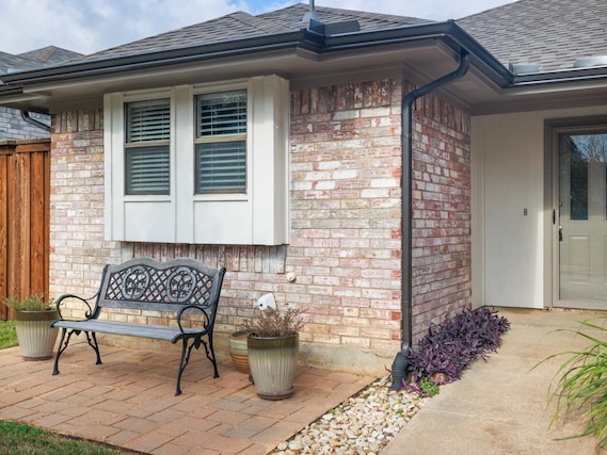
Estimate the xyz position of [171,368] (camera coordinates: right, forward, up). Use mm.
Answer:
(-1140, 5366, -1214)

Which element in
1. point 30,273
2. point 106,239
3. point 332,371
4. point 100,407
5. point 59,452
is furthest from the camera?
point 30,273

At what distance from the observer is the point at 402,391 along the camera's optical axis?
15.1 feet

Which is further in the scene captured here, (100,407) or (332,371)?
(332,371)

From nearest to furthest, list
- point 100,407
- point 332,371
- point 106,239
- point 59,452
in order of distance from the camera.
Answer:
point 59,452, point 100,407, point 332,371, point 106,239

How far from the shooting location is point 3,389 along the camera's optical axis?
4.70 metres

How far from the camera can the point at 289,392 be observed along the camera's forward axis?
4444mm

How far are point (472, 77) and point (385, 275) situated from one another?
6.55 ft

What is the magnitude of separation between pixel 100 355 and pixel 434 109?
12.8 ft

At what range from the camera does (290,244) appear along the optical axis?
541cm

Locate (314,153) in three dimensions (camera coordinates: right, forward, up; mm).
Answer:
(90, 5308, 624)

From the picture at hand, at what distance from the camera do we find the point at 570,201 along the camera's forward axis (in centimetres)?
711

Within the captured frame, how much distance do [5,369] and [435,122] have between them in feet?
14.5

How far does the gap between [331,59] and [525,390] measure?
9.30 feet

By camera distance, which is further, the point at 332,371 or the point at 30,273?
the point at 30,273

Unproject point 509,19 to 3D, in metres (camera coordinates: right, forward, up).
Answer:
(2.87, 8.80, 2.90)

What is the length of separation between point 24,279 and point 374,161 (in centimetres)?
467

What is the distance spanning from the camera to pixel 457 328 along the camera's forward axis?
5.71 metres

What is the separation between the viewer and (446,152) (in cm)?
612

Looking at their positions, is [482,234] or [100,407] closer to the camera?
[100,407]

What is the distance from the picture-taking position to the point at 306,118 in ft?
17.5

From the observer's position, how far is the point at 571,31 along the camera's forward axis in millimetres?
7643

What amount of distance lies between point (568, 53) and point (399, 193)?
3175mm
